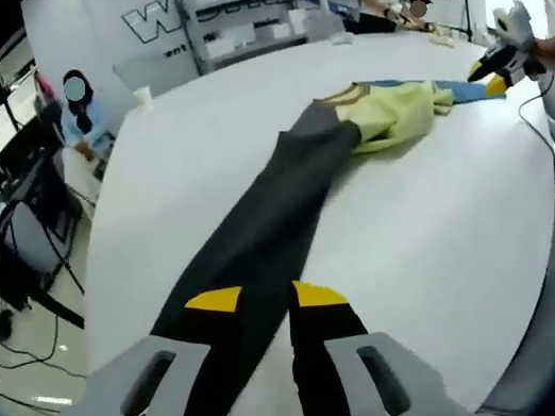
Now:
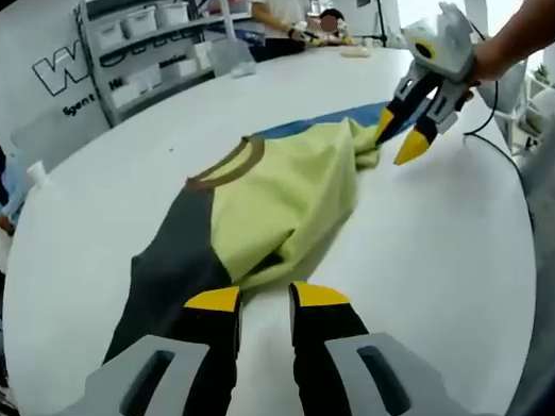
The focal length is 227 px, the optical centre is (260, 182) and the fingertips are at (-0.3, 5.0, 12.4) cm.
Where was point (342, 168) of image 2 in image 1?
[425, 105]
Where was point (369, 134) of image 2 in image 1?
[445, 93]
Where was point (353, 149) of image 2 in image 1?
[433, 99]
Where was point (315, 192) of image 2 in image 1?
[407, 110]
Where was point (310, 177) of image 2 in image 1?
[404, 104]
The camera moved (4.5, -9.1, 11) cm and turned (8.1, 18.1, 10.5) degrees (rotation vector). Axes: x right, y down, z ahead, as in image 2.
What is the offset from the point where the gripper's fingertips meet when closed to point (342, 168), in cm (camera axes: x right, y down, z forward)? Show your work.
In image 1: (425, 105)
Lens distortion: too large to triangulate
Estimated depth ~ 20.4 cm
Right of the camera ~ 7.8 cm
Down from the camera ~ -1.3 cm
From the fingertips = (right, down, depth) - fingertips = (7.8, -1.3, 20.4) - (-0.3, 5.0, 12.4) = (8.1, -6.3, 8.0) cm
Between the fingers? no
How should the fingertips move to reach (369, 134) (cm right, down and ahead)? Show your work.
In image 1: (445, 93)
Lens distortion: too large to triangulate
Estimated depth ~ 27.2 cm
Right of the camera ~ 14.5 cm
Down from the camera ~ -6.4 cm
From the fingertips = (right, down, depth) - fingertips = (14.5, -6.4, 27.2) - (-0.3, 5.0, 12.4) = (14.8, -11.4, 14.8) cm
Between the fingers? no
